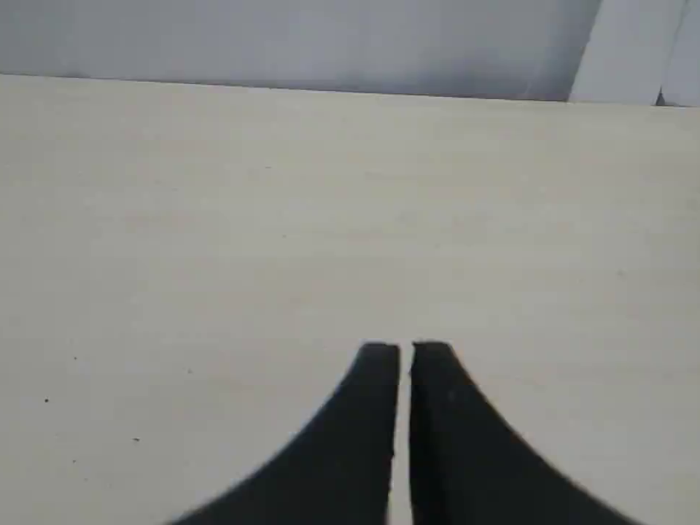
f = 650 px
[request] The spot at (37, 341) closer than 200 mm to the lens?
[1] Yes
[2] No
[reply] [2] No
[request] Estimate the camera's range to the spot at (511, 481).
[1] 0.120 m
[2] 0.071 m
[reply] [2] 0.071 m
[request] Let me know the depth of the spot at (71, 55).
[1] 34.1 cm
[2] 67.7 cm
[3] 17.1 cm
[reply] [2] 67.7 cm
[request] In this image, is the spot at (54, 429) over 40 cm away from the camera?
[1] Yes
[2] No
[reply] [2] No
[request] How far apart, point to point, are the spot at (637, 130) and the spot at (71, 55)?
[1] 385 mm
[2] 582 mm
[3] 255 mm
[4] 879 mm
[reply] [2] 582 mm
